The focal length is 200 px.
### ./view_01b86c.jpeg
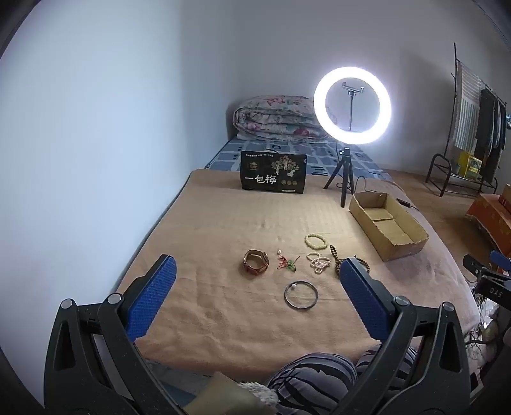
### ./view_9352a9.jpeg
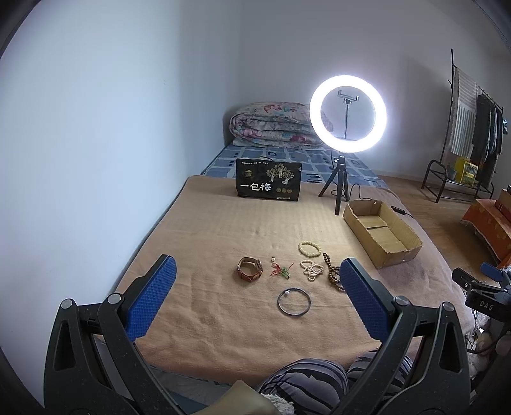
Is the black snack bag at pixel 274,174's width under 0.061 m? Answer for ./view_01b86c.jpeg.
no
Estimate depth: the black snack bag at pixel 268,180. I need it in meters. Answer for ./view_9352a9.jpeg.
0.71
